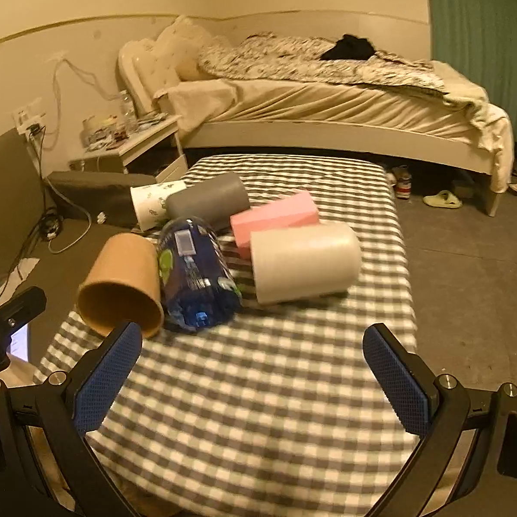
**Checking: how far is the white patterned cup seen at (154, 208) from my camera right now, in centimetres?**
Around 35.1 cm.

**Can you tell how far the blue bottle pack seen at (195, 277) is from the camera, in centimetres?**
It's about 21.7 cm away.

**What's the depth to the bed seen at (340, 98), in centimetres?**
It's about 101.5 cm away.

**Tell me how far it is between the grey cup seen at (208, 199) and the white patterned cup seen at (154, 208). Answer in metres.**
About 0.087 m, straight-line.

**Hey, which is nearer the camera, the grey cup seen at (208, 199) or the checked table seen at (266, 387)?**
The checked table sits closer.

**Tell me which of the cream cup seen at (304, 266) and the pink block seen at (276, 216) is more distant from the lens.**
The pink block.

